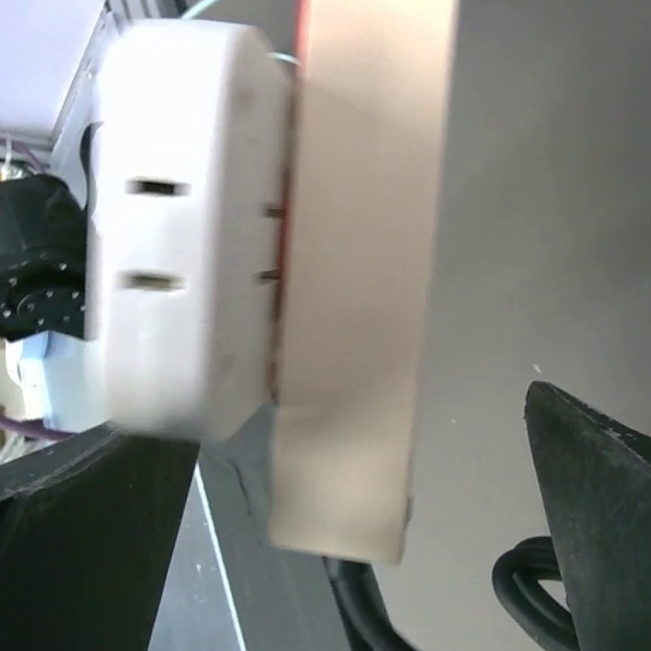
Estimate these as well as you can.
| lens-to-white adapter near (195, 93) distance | 73 mm |
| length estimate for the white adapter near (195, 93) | 59 mm |
